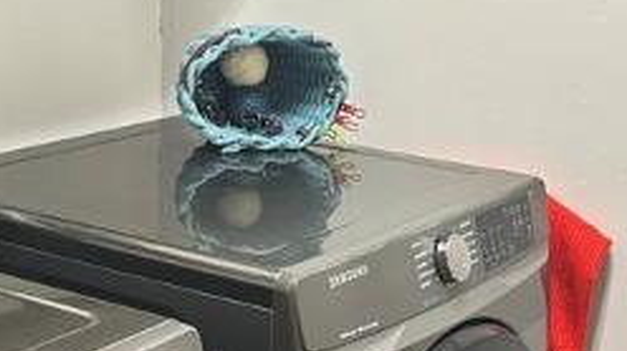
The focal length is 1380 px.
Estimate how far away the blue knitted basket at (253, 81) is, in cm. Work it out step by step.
Endpoints: (175, 90), (349, 89)
True size ≈ 25.8 cm
Apparent size = √((349 − 175)² + (90 − 89)²) = 174 px
Distance from the camera = focal length × true size ÷ apparent size = 1380 × 25.8 ÷ 174 = 204.6 cm
